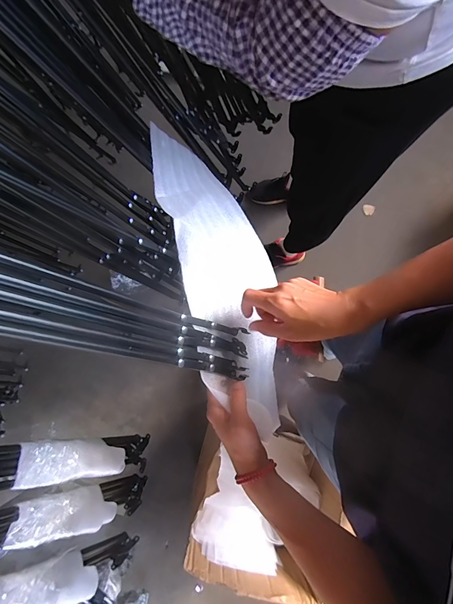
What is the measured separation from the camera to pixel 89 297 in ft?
2.528

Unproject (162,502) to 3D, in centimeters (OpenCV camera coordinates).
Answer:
(-22.6, 71.2, 115.5)

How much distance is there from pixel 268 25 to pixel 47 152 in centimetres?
47.0

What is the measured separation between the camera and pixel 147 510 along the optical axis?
1128mm

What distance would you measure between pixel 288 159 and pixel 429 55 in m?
1.097

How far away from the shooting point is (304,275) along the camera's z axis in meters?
1.492

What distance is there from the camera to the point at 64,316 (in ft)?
2.515

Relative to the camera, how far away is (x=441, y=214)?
4.303 feet

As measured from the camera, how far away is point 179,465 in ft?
3.915

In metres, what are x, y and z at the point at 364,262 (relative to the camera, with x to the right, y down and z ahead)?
(0.607, -0.172, 1.431)

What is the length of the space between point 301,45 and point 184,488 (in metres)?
1.303

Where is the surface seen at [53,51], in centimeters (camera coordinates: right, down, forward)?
(-25.5, -36.9, 47.9)

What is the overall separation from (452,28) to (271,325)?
37.9 cm

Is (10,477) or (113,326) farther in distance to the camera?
(113,326)

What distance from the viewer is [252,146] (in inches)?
55.47

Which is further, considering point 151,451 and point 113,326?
point 151,451

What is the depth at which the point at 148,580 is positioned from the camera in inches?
42.58

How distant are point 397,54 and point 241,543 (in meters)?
0.948

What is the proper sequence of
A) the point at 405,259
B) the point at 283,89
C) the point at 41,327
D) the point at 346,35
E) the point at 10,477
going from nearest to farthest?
the point at 346,35
the point at 283,89
the point at 10,477
the point at 41,327
the point at 405,259

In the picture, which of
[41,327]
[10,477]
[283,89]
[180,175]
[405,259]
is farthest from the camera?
[405,259]

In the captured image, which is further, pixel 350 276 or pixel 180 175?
pixel 350 276

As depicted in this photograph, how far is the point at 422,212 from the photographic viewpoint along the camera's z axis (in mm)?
1317

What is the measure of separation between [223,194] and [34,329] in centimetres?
53.6
